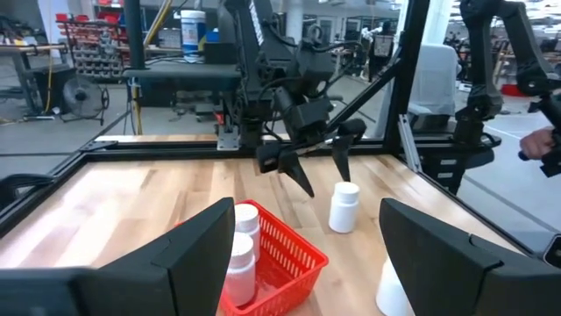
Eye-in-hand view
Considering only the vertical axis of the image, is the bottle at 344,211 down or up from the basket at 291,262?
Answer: Up.
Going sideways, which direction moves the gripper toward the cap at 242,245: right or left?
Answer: Left.
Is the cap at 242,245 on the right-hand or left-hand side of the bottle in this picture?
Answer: Left.
